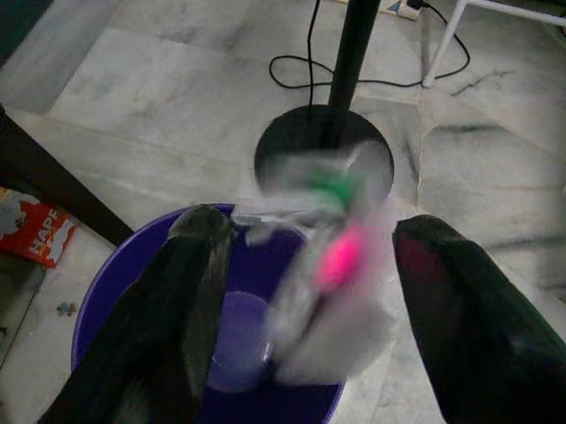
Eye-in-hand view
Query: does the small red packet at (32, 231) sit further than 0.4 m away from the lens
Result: Yes.
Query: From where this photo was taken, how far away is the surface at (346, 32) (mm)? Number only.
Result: 480
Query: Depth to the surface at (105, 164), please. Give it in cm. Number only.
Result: 73.9
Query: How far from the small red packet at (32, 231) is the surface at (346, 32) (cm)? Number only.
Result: 57.7
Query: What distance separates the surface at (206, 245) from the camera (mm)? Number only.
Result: 76
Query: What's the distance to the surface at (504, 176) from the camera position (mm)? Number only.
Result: 773
